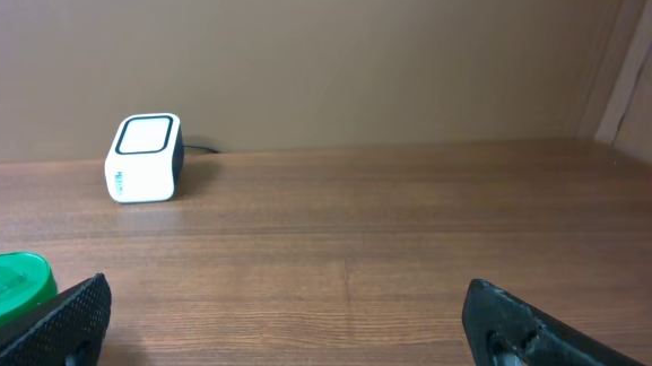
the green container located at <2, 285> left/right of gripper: left
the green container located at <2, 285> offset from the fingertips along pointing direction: 118 millimetres
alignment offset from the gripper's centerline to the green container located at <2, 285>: 196 millimetres left; 109 millimetres down
